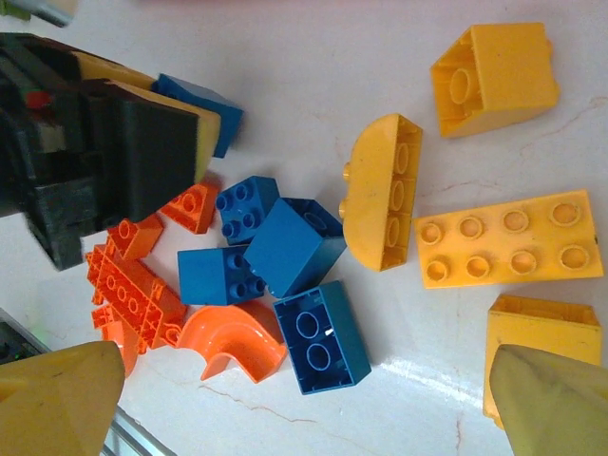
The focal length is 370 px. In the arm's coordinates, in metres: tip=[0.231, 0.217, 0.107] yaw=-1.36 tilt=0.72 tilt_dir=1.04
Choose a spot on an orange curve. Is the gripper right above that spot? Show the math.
Orange curve: pixel (233, 343)
Spot straight below the gripper: (418, 299)
Gap right in the picture ≈ -0.109 m
Gap up in the picture ≈ -0.037 m
Picture right, in the arm's axes = (cos(yaw), sin(yaw)) = (cos(-1.36), sin(-1.36)) = (0.209, -0.978)
Picture up, in the arm's axes = (-sin(yaw), cos(yaw)) = (0.978, 0.209)
Move = gap right · picture right + gap up · picture up = -0.109 · (0.209, -0.978) + (-0.037) · (0.978, 0.209) = (-0.059, 0.099) m
Goal = tip + move = (0.231, 0.217) + (-0.059, 0.099) = (0.172, 0.316) m
Length of the move = √((-0.059)² + 0.099²) = 0.115 m
Lined up (within 0.02 m)? 0.115 ≥ 0.02, so no
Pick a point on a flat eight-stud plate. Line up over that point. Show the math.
Flat eight-stud plate: pixel (503, 238)
Spot straight below the gripper: (418, 299)
Gap right in the picture ≈ 0.036 m
Gap up in the picture ≈ 0.029 m
Picture right, in the arm's axes = (cos(yaw), sin(yaw)) = (cos(-1.36), sin(-1.36)) = (0.209, -0.978)
Picture up, in the arm's axes = (-sin(yaw), cos(yaw)) = (0.978, 0.209)
Move = gap right · picture right + gap up · picture up = 0.036 · (0.209, -0.978) + 0.029 · (0.978, 0.209) = (0.036, -0.029) m
Goal = tip + move = (0.231, 0.217) + (0.036, -0.029) = (0.267, 0.188) m
Length of the move = √(0.036² + (-0.029)²) = 0.046 m
Lined up to begin with (within 0.02 m)? 0.046 ≥ 0.02, so no
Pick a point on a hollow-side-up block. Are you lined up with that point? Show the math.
Hollow-side-up block: pixel (494, 77)
Spot straight below the gripper: (418, 299)
Gap right in the picture ≈ 0.035 m
Gap up in the picture ≈ 0.086 m
Picture right, in the arm's axes = (cos(yaw), sin(yaw)) = (cos(-1.36), sin(-1.36)) = (0.209, -0.978)
Picture up, in the arm's axes = (-sin(yaw), cos(yaw)) = (0.978, 0.209)
Move = gap right · picture right + gap up · picture up = 0.035 · (0.209, -0.978) + 0.086 · (0.978, 0.209) = (0.091, -0.016) m
Goal = tip + move = (0.231, 0.217) + (0.091, -0.016) = (0.322, 0.201) m
Length of the move = √(0.091² + (-0.016)²) = 0.092 m
Lined up (within 0.02 m)? 0.092 ≥ 0.02, so no
